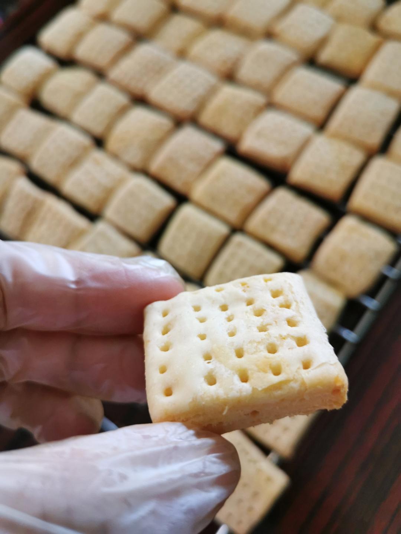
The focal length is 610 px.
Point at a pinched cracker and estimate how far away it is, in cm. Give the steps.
Pixel: (240, 356)
Edges: (145, 359), (332, 351)
Apparent size = √((332 - 145)² + (359 - 351)²) = 187 px
Actual size ≈ 3.8 cm
Distance = focal length × actual size / apparent size = 610 × 3.8 / 187 = 12.4 cm
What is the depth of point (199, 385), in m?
0.12
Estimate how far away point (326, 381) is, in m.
0.12
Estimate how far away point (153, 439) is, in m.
0.12
